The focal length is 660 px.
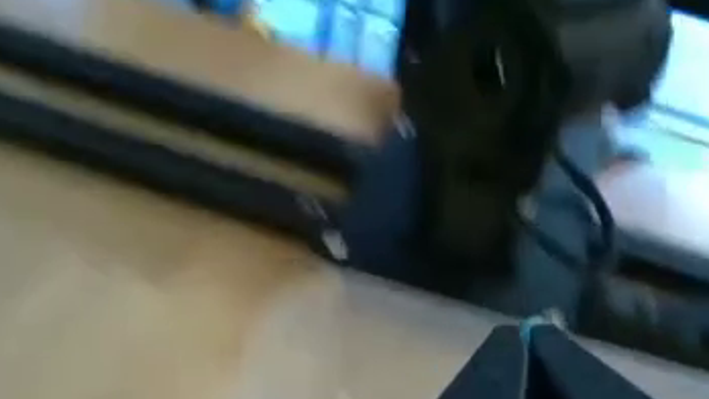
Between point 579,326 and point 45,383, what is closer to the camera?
point 45,383

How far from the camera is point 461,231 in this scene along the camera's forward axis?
297mm

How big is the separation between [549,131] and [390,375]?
0.410ft

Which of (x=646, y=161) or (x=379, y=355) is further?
(x=646, y=161)

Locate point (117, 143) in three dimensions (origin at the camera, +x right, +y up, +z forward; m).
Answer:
(-0.120, 0.028, 0.360)

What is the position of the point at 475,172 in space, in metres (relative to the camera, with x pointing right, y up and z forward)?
(0.052, 0.011, 0.276)

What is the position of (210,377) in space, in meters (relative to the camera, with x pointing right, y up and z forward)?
(-0.058, -0.074, 0.278)

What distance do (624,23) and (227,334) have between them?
206 mm

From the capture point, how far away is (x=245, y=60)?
18.13 inches

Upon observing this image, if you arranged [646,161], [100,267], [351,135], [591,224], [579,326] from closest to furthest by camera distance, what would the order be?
[579,326], [100,267], [591,224], [351,135], [646,161]

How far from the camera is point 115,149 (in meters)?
0.357

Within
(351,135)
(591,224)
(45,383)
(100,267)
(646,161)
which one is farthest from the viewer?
(646,161)

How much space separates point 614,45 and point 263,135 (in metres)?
0.203

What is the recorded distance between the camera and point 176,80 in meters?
0.401

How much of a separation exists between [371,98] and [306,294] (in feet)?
0.570

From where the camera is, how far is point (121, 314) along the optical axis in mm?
297

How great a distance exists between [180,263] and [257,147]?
0.280ft

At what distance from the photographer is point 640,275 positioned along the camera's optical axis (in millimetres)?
327

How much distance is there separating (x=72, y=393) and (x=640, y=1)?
26.4 cm

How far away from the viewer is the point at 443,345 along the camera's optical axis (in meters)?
0.300

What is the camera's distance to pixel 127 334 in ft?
0.950

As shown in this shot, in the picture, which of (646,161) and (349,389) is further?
(646,161)

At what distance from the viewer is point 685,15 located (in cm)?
60.2
